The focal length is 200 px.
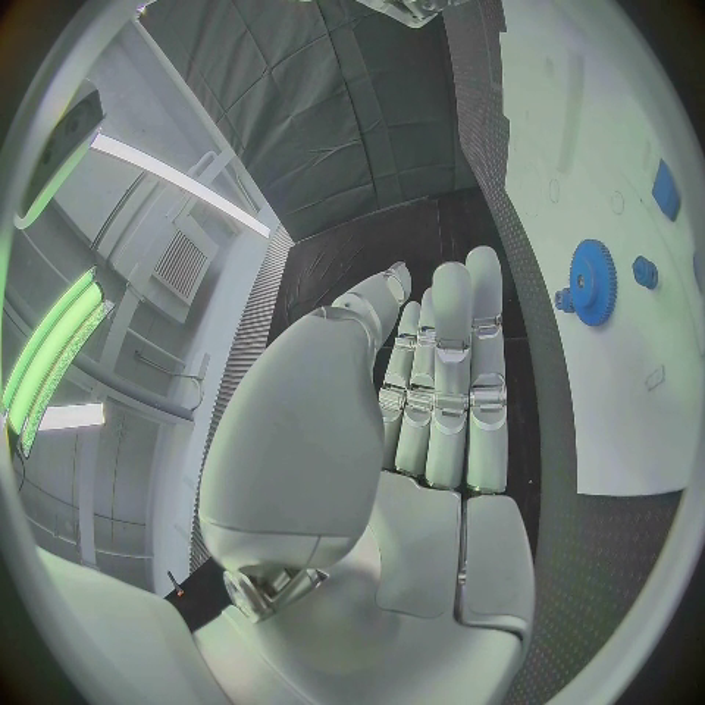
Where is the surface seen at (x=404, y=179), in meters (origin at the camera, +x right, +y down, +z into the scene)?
(0.287, -0.821, 0.979)

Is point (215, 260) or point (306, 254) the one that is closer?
point (306, 254)

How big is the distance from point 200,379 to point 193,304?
62.8cm

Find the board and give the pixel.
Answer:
(588, 118)

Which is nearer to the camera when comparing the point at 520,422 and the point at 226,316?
the point at 520,422

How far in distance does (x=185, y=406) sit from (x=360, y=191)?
1915mm

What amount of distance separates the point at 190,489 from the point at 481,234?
2.427 metres

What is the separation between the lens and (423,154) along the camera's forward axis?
0.857 metres

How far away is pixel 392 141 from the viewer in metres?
0.827

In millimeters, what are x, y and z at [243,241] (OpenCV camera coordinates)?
(-1155, -926, 1725)

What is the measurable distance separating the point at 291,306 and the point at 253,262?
2.716 ft

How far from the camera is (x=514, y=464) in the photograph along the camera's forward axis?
22.14 inches

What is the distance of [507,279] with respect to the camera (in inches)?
28.10

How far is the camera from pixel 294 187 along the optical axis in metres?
1.038

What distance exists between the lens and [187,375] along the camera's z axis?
4.583 feet

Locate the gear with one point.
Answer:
[595, 279]

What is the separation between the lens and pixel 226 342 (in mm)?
1388

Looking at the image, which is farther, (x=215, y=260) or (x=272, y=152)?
(x=215, y=260)

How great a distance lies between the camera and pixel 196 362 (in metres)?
1.413
